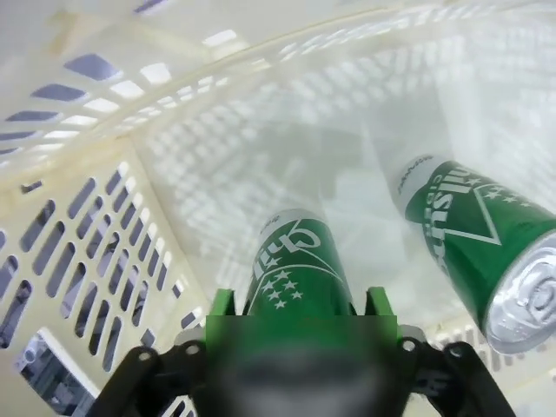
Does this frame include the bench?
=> Nope.
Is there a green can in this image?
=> Yep.
